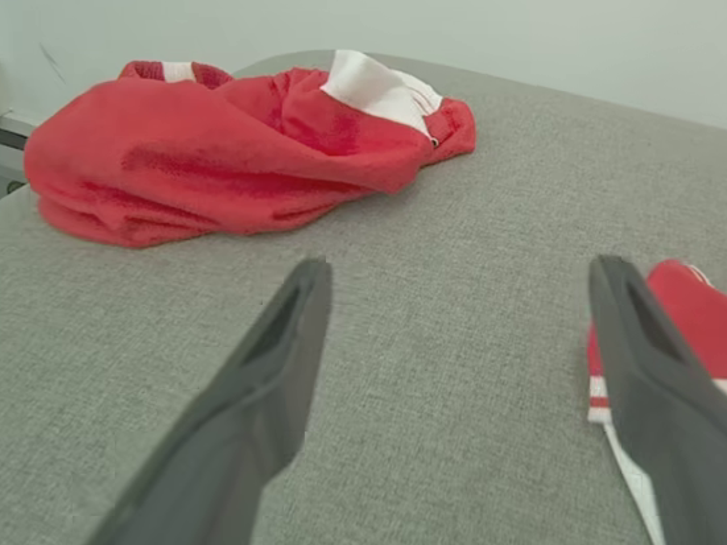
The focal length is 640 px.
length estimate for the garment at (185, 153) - 233 mm
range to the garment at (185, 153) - 272 mm
